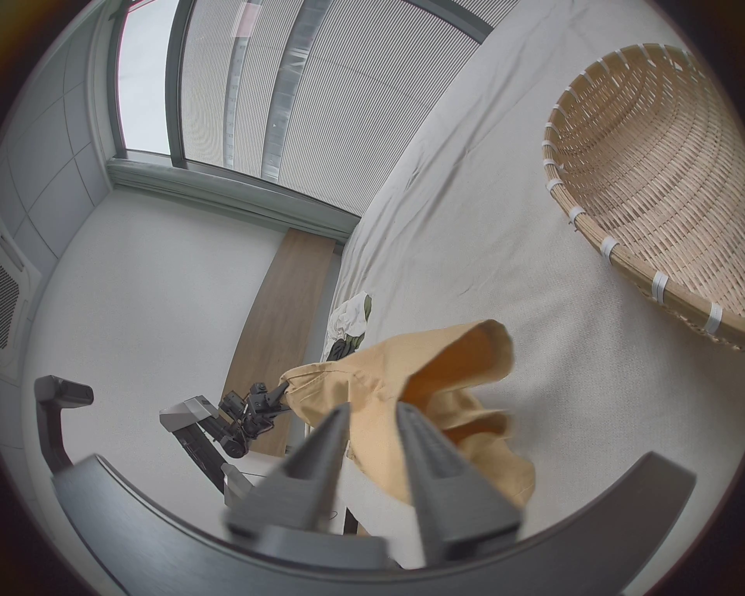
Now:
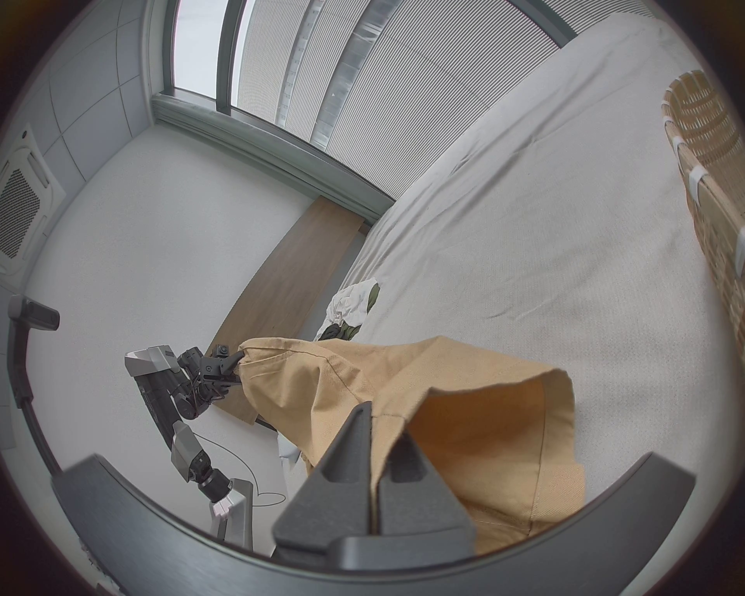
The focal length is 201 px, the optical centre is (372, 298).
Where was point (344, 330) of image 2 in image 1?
[349, 341]
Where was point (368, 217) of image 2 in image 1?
[338, 238]
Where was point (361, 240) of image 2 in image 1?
[338, 261]
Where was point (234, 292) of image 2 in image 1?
[232, 337]
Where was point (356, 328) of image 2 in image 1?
[361, 337]
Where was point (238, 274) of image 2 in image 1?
[232, 318]
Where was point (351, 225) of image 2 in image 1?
[325, 249]
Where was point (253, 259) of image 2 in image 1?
[242, 302]
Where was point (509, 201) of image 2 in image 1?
[457, 207]
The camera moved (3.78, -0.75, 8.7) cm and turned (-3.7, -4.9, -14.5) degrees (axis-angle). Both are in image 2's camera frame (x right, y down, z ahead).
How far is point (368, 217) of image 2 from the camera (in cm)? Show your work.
In image 1: (338, 238)
Lens distortion: small
Corrected for the turn = (338, 238) rotated by (3.7, 4.9, 14.5) degrees = (373, 220)
Disparity in x = 373 - 368 = 5 px, too small to triangulate
Depth by eye ≈ 144.7 cm
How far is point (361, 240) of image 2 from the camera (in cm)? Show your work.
In image 1: (338, 261)
Lens distortion: small
Corrected for the turn = (338, 261) rotated by (3.7, 4.9, 14.5) degrees = (367, 243)
Disparity in x = 367 - 361 = 6 px, too small to triangulate
Depth by eye ≈ 152.9 cm
